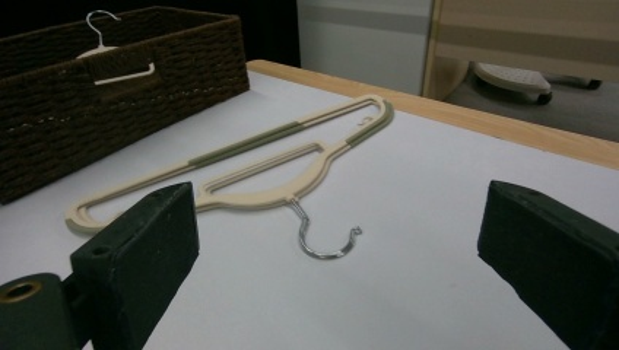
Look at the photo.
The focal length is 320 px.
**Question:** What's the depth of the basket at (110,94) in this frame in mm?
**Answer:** The depth is 387 millimetres.

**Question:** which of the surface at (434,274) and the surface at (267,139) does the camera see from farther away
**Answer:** The surface at (267,139).

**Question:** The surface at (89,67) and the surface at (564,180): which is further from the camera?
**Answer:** I'd go with the surface at (89,67).

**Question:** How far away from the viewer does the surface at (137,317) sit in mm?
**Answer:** Around 66 millimetres.

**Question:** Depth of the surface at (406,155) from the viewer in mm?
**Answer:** It's roughly 362 millimetres from the lens.

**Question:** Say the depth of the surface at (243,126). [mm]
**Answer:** Roughly 448 millimetres.

